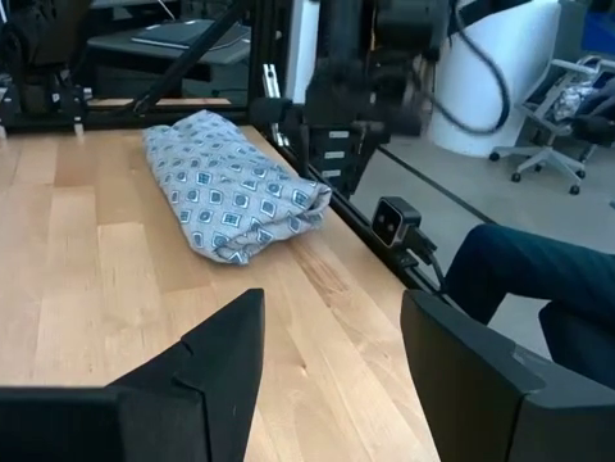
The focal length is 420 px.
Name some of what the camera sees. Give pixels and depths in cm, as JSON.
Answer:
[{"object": "patterned cloth", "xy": [231, 184], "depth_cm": 45.8}]

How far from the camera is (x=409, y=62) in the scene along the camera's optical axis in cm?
43.7

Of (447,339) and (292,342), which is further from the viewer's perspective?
(292,342)

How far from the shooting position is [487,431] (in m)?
0.07

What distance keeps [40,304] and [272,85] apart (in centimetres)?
58.4

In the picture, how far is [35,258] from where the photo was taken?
0.39m

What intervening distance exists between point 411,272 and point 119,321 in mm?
299

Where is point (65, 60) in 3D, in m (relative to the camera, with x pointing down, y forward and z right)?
(-0.255, 0.606, -0.363)

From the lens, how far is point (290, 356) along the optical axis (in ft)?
1.10

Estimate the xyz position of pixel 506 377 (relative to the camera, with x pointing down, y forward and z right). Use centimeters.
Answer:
(2.3, 6.4, 3.1)

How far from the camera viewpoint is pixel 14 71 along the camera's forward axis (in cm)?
60.8

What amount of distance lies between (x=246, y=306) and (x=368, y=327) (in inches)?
12.13

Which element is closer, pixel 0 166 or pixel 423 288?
pixel 423 288

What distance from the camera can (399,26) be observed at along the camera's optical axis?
428mm

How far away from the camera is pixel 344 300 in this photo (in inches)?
16.15

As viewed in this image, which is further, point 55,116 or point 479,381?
point 55,116

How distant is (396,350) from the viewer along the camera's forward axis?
0.36m

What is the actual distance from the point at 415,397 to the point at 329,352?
0.247ft
